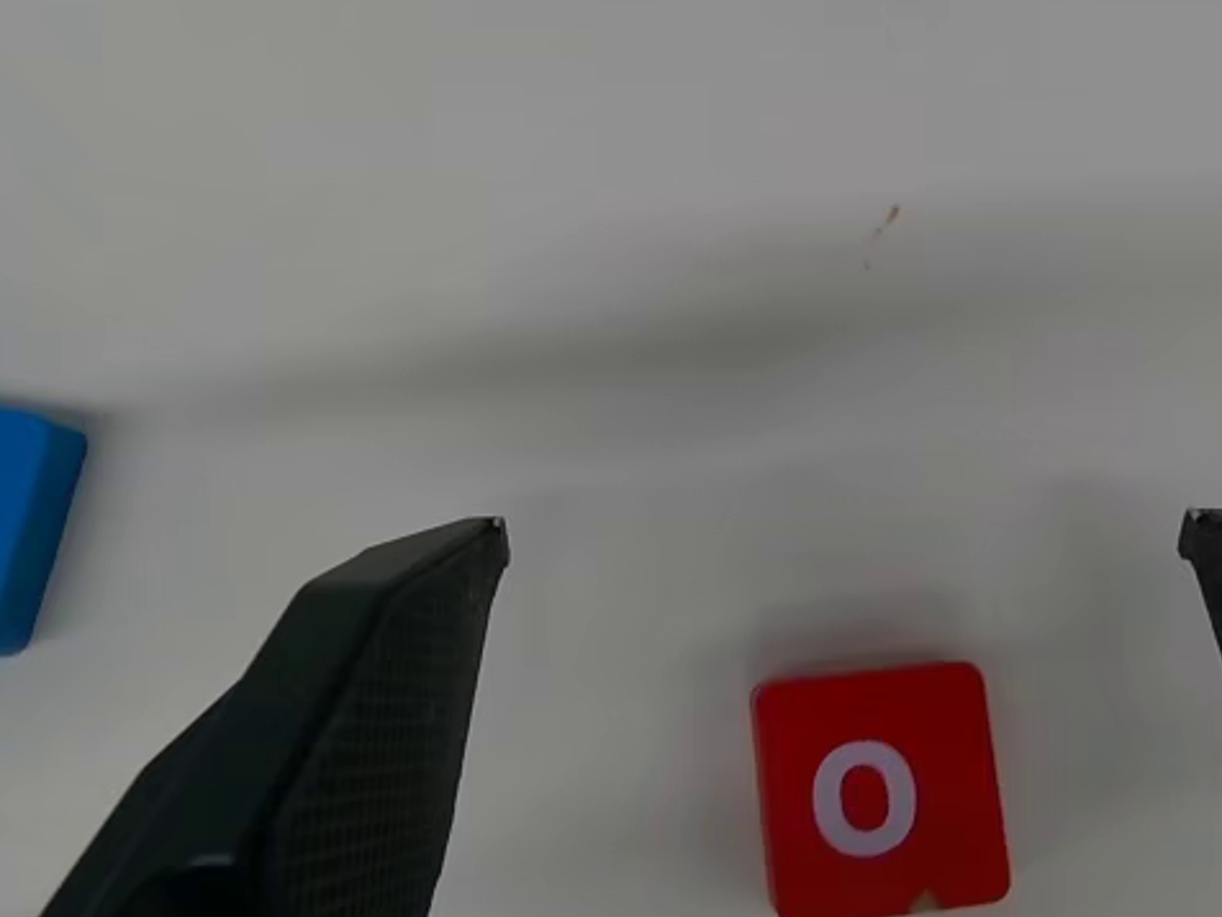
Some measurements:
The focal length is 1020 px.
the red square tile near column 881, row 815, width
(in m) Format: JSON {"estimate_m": 0.029}
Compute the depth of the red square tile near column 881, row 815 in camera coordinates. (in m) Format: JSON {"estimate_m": 0.125}
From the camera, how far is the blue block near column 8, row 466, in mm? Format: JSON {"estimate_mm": 132}
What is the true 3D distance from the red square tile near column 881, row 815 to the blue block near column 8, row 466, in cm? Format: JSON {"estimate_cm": 12.2}
